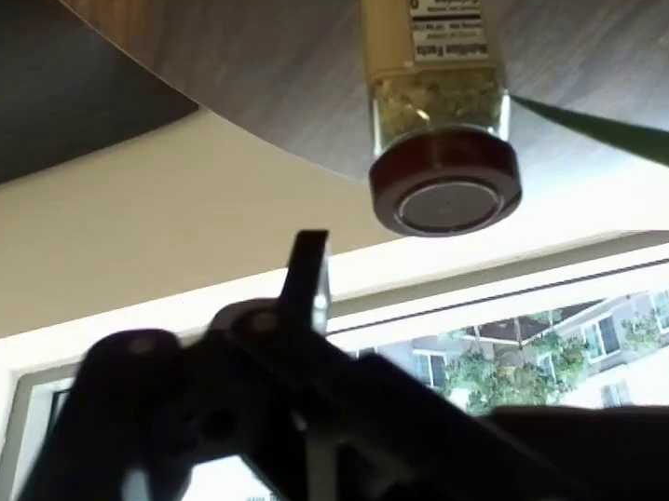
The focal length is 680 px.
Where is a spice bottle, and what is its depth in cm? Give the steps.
Position in the image: (445, 184)
Edge pixels: (367, 84), (504, 69)
Span in the image = √((504 - 367)² + (84 - 69)²) = 138 px
Actual span ≈ 4.1 cm
Distance = focal length × actual span / span in the image = 680 × 4.1 / 138 = 20.2 cm
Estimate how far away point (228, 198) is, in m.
0.999
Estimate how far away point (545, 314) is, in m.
0.972
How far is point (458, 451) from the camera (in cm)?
7.8
